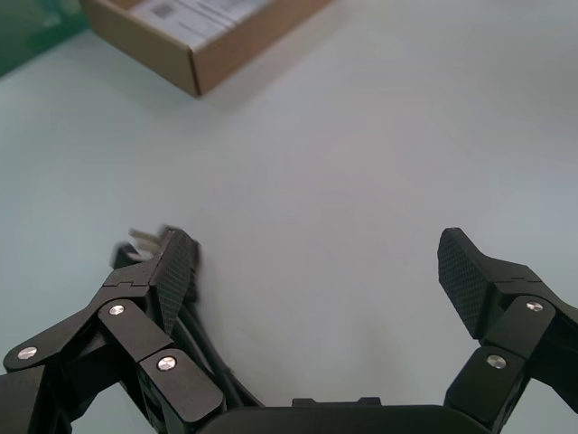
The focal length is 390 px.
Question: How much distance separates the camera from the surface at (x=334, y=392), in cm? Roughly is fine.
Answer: 28 cm, roughly.

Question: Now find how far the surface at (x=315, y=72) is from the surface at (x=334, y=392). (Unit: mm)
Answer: ~321 mm

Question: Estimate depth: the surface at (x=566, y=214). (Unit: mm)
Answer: 330 mm, roughly.

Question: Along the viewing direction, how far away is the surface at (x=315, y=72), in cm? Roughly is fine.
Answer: That's 43 cm.

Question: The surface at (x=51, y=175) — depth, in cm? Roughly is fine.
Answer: Approximately 38 cm.

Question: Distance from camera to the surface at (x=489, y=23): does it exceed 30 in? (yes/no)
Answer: No

